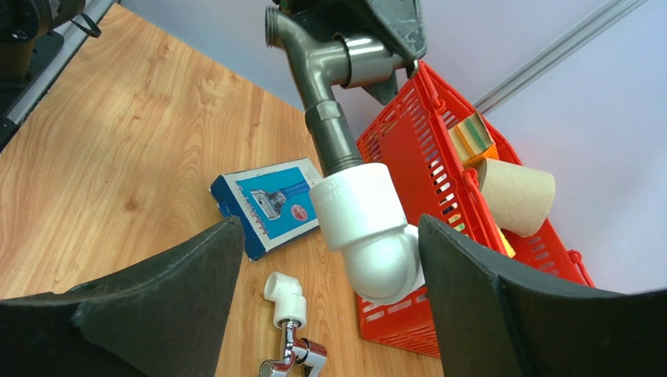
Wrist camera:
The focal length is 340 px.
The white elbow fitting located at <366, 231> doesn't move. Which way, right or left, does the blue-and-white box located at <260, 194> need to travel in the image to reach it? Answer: Right
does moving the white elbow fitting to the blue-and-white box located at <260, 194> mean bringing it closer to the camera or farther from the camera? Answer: Farther
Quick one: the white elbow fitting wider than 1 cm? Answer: Yes
